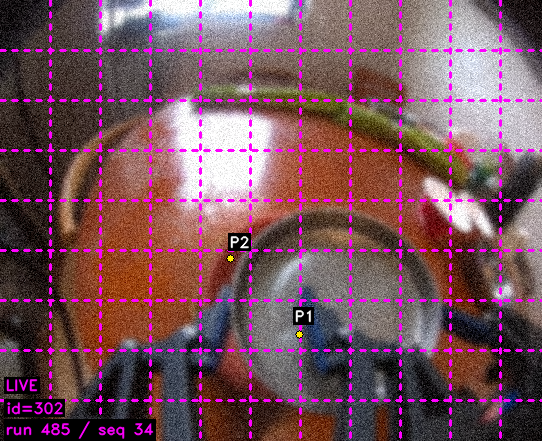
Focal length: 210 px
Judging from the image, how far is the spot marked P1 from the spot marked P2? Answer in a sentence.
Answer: The distance from the spot marked P1 to the spot marked P2 is 81 mm.
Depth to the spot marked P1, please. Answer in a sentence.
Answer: From the lens, the spot marked P1 is about 117 mm away.
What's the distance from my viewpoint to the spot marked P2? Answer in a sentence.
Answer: The distance from the camera to the spot marked P2 is 165 mm.
